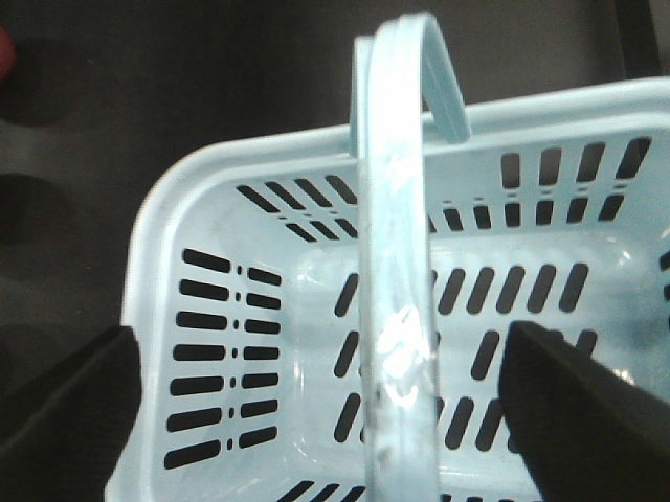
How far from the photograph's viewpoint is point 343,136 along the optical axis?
23.1cm

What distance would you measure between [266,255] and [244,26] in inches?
9.55

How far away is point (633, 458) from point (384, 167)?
66 mm

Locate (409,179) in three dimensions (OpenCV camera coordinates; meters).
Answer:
(0.018, -0.010, 0.108)

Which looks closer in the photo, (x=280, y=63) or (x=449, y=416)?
(x=449, y=416)

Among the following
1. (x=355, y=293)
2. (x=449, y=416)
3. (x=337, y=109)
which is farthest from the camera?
(x=337, y=109)

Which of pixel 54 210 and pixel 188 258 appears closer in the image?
pixel 188 258

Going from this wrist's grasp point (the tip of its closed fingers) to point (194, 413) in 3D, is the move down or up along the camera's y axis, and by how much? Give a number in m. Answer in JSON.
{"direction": "down", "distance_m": 0.066}

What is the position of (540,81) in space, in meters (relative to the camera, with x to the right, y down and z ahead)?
(0.148, -0.101, 0.358)

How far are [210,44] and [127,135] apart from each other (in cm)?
11.5

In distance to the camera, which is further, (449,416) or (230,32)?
(230,32)

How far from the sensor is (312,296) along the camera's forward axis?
1.217ft

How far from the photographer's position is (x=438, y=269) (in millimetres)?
347

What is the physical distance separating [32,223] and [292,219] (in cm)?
32.2

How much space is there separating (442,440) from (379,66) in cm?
26.9

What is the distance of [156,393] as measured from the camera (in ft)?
0.805

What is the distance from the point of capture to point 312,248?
370mm

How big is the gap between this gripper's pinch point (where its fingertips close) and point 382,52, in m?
0.072

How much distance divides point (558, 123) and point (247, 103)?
29.4 centimetres

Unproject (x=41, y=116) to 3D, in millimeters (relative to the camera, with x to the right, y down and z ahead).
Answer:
(-291, -115, 538)

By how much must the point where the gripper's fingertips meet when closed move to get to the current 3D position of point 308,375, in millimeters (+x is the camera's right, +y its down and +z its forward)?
(-11, 72, 239)

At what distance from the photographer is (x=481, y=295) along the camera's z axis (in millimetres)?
334

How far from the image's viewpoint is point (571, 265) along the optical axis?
319 mm

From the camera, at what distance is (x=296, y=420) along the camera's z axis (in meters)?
0.353

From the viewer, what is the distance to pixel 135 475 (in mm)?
232

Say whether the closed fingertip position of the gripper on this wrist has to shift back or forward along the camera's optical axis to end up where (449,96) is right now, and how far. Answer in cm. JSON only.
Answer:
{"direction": "forward", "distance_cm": 6.6}

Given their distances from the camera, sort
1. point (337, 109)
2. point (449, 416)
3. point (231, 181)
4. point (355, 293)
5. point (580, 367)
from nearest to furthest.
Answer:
point (580, 367), point (231, 181), point (449, 416), point (355, 293), point (337, 109)
